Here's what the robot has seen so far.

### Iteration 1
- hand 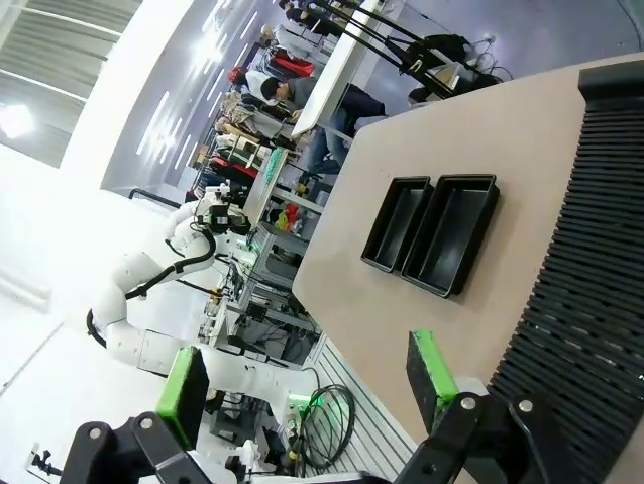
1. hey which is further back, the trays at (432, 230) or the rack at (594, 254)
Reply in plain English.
From the camera's viewpoint, the farther of the trays at (432, 230) and the rack at (594, 254) is the trays.
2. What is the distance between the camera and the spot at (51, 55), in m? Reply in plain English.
From the lens, the spot at (51, 55) is about 3.04 m away.
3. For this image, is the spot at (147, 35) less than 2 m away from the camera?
no

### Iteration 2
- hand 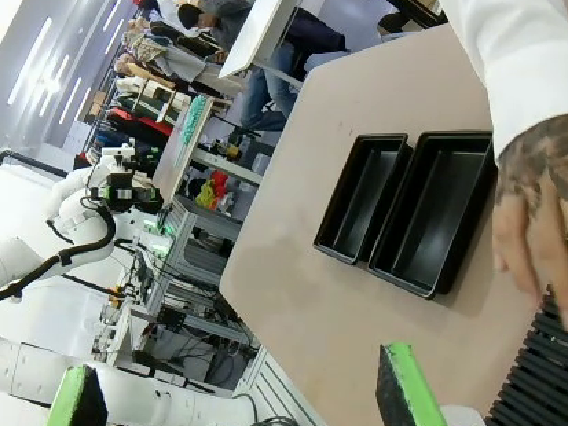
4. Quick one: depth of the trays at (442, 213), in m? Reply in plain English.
The depth of the trays at (442, 213) is 0.56 m.
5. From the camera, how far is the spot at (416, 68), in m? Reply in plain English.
The spot at (416, 68) is at a depth of 0.74 m.
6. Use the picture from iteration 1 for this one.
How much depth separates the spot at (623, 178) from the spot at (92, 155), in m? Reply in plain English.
The range offset of the spot at (92, 155) beyond the spot at (623, 178) is 3.20 m.

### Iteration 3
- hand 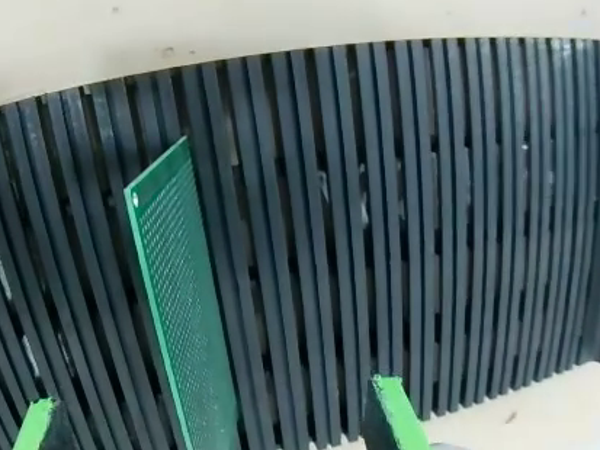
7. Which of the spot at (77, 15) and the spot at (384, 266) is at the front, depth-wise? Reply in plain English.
For the spot at (77, 15) versus the spot at (384, 266), closer to the camera is the spot at (77, 15).
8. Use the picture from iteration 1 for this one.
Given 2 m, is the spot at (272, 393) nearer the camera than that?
yes

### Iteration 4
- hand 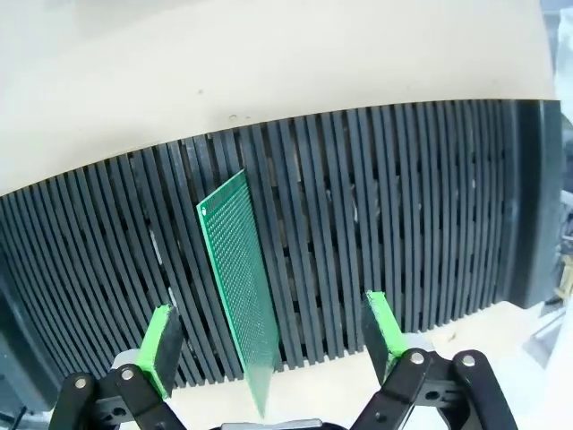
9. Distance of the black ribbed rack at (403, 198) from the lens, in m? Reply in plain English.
The black ribbed rack at (403, 198) sits 0.20 m from the camera.
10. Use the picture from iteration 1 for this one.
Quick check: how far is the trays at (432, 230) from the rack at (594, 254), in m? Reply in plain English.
The distance from the trays at (432, 230) to the rack at (594, 254) is 0.32 m.
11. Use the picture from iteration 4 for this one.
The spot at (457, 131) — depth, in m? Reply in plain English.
The spot at (457, 131) sits 0.19 m from the camera.
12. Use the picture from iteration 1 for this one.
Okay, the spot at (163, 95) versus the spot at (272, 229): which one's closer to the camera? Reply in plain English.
Comparing the spot at (163, 95) with the spot at (272, 229), the nearer to the camera is the spot at (272, 229).
